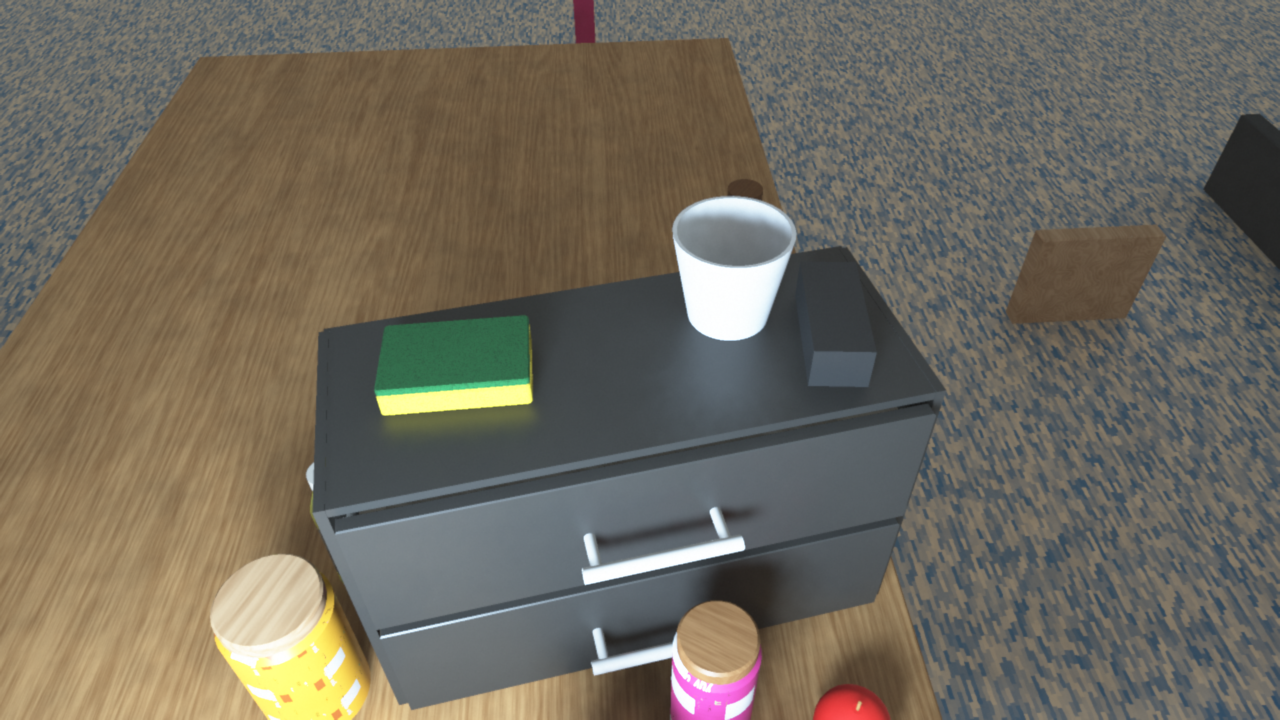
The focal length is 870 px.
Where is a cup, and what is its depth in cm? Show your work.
Position in the image: (731, 242)
Endpoints: (699, 330), (746, 197)
Span in pixels = √((746 - 699)² + (330 - 197)²) = 141 px
Physical span ≈ 10.5 cm
Depth = focal length × physical span / span in pixels = 870 × 10.5 / 141 = 64.8 cm
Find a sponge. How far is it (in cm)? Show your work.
Position in the image: (455, 365)
Endpoints: (377, 371), (531, 359)
Span in pixels = √((531 - 377)² + (371 - 359)²) = 154 px
Physical span ≈ 10.5 cm
Depth = focal length × physical span / span in pixels = 870 × 10.5 / 154 = 59.3 cm
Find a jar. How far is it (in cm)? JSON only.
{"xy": [290, 640], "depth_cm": 61.5}
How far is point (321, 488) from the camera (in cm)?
55.6
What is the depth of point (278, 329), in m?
1.069
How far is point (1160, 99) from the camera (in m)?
3.297
